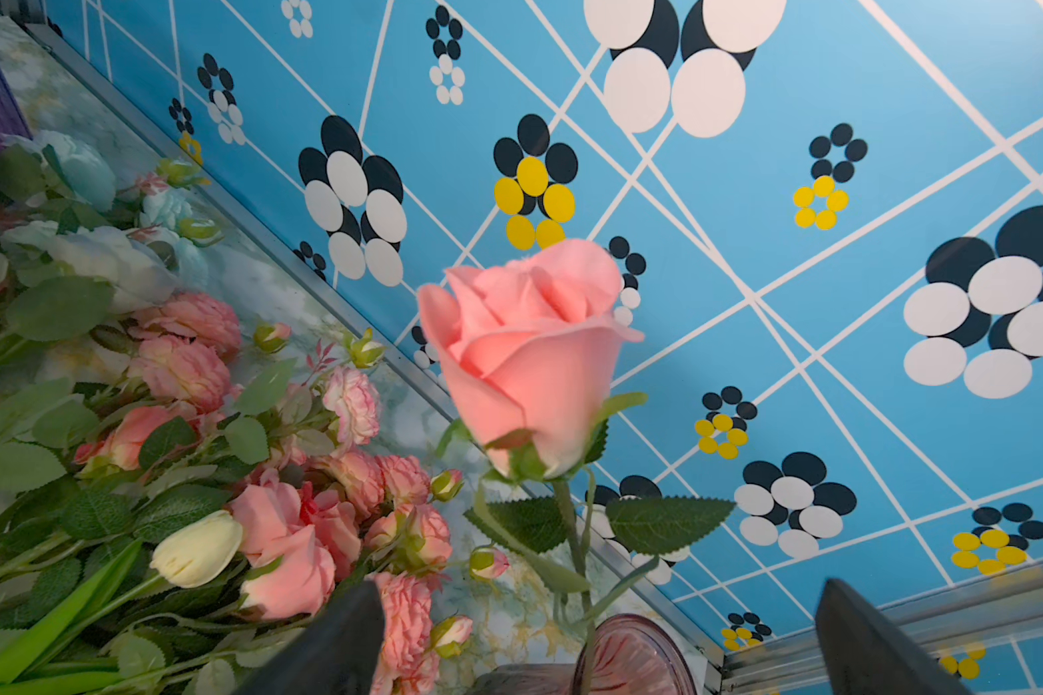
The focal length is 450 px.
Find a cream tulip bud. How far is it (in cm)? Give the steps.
Position in the image: (192, 554)
Opposite edges: (180, 529), (220, 572)
Span in the image = √((220 - 180)² + (572 - 529)²) = 59 px
True span ≈ 3.6 cm
Distance = focal length × true span / span in the image = 450 × 3.6 / 59 = 27.5 cm
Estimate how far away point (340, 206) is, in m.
0.525
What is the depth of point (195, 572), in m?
0.283
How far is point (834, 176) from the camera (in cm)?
33.4
